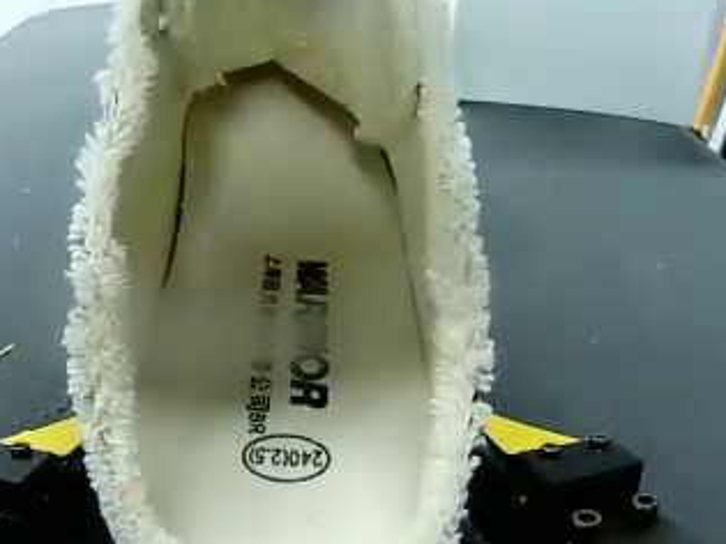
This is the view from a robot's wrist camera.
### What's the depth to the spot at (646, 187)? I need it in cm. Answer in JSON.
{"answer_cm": 27.2}

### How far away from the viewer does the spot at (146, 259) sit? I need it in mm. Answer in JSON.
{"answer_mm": 102}

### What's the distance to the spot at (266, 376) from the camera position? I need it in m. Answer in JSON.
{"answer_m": 0.104}

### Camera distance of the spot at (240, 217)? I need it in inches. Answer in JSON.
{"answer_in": 5.2}

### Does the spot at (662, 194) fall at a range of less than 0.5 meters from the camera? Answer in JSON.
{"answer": true}

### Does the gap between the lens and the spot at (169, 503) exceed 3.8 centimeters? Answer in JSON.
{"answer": true}

